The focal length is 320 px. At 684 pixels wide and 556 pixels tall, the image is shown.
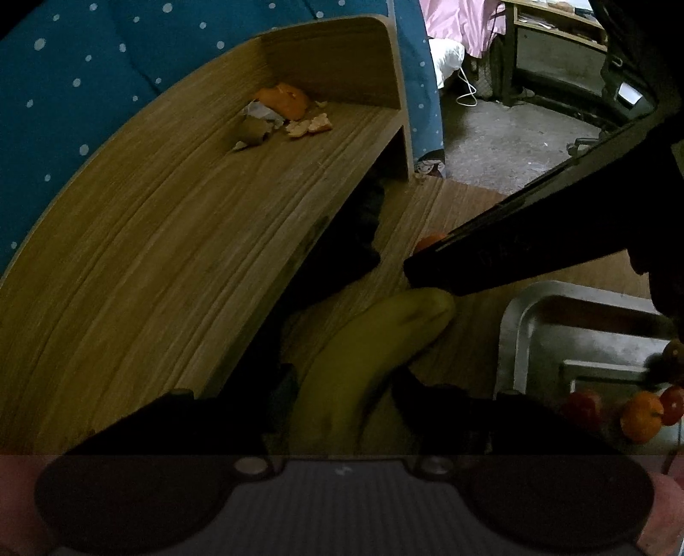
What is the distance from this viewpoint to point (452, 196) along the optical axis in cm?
22.9

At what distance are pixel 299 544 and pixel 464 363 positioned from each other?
148 mm

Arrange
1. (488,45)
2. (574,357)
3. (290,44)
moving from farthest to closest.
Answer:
(488,45)
(290,44)
(574,357)

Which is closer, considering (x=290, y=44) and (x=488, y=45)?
(x=290, y=44)

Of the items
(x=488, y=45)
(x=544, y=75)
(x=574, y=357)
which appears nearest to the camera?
(x=574, y=357)

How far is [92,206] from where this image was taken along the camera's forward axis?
0.132 meters

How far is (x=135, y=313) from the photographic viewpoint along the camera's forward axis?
0.144 meters

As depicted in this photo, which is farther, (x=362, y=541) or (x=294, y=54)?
(x=294, y=54)

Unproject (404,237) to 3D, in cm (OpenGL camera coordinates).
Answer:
(4.3, 4.2, -21.7)

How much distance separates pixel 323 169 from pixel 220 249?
7.3 cm

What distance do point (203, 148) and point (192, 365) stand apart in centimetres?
14.6

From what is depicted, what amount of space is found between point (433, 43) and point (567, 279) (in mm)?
1679

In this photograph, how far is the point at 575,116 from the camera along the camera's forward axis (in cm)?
136.0

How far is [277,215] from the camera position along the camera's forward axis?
158 mm

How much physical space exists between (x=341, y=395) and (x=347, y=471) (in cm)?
8.5

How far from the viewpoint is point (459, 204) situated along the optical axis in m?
0.223

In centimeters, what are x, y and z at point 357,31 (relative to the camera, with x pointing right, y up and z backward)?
(0.9, 16.8, -14.7)

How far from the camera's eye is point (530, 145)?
1.279 meters

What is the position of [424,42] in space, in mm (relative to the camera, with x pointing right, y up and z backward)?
(93, 291, -266)

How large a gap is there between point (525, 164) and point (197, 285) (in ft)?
5.083

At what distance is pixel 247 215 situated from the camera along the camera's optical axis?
0.162 meters

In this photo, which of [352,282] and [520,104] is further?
[520,104]

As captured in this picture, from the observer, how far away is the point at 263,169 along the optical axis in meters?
0.180
